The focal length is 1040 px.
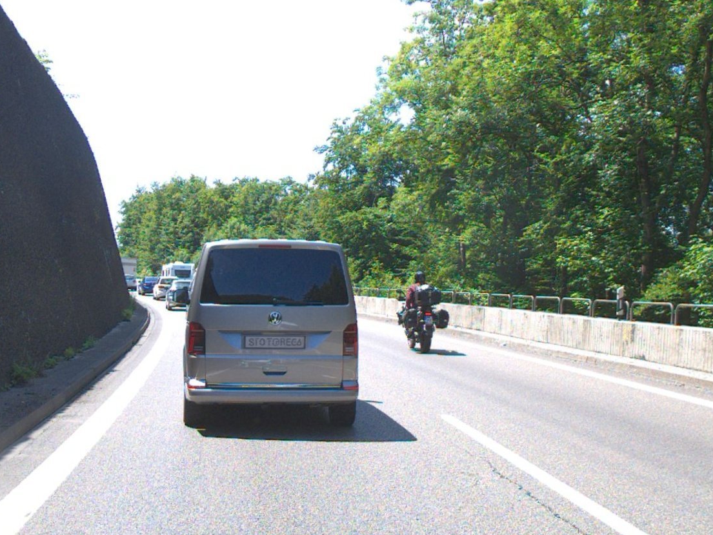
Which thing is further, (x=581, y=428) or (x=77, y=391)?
(x=77, y=391)

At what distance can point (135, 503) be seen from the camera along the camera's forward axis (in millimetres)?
7151

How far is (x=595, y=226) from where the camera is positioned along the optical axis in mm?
33856

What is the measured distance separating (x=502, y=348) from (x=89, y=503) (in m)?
19.0

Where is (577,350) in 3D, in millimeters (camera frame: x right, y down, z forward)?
(4864, 1746, 23413)

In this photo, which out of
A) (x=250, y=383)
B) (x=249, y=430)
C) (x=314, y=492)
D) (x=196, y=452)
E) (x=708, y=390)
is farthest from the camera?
(x=708, y=390)

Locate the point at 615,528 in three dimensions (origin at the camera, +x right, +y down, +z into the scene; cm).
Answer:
(167, 162, 688)

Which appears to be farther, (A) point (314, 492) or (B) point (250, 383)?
(B) point (250, 383)

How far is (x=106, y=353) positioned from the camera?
785 inches

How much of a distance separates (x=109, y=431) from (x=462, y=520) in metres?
4.91

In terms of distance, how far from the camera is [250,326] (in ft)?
33.5

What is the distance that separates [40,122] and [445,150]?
29109 mm

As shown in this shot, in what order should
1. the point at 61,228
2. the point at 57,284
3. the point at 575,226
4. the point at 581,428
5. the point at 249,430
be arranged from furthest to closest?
1. the point at 575,226
2. the point at 61,228
3. the point at 57,284
4. the point at 581,428
5. the point at 249,430

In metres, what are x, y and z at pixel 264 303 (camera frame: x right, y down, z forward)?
(-0.90, 0.34, 10.23)

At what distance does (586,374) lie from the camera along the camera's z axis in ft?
61.7

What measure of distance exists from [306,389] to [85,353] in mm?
10507

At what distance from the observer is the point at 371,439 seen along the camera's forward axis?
10.4 m

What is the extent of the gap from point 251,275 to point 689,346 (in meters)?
11.4

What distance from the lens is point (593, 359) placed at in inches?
855

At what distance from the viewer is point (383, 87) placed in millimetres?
55128

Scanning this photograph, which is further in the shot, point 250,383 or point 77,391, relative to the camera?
point 77,391

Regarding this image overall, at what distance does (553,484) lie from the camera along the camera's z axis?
832 cm

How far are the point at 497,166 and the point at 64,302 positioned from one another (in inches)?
1282
